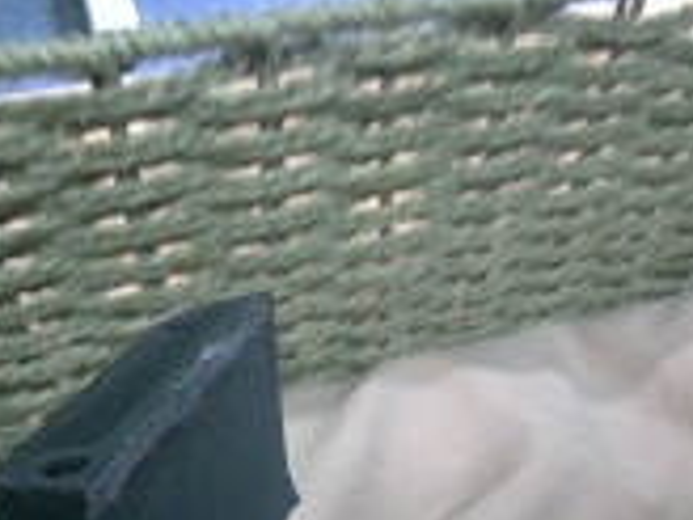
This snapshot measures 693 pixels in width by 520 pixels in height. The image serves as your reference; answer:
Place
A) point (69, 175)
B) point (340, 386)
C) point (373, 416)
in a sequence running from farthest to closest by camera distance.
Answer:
point (340, 386) > point (373, 416) > point (69, 175)

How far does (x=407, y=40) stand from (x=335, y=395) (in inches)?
3.78

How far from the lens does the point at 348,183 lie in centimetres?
20.8

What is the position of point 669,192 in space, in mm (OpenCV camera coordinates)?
(89, -19, 244)

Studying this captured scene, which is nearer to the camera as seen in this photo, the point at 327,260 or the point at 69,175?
the point at 69,175

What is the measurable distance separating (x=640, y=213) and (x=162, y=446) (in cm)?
20.0

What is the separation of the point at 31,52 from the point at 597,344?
0.160 meters

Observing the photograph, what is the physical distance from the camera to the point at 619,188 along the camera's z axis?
0.774ft

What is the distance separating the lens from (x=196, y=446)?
79 millimetres

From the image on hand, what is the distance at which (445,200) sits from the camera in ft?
0.722

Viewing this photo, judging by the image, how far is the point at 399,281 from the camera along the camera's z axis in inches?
9.10

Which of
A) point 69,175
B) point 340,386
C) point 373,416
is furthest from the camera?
point 340,386

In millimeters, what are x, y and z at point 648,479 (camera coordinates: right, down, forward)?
(77, 56, 222)

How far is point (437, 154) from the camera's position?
21.1 cm

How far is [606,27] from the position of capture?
0.204 m

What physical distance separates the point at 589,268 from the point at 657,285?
0.110 feet

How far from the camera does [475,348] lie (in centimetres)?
25.4

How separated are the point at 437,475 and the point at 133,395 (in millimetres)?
140

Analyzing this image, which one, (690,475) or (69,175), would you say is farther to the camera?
(690,475)

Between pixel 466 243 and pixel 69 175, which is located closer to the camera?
pixel 69 175

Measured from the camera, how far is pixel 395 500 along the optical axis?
8.23 inches

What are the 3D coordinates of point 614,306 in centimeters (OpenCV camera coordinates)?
(8.2, 1.4, 27.0)

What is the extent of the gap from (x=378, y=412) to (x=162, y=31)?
3.71 inches
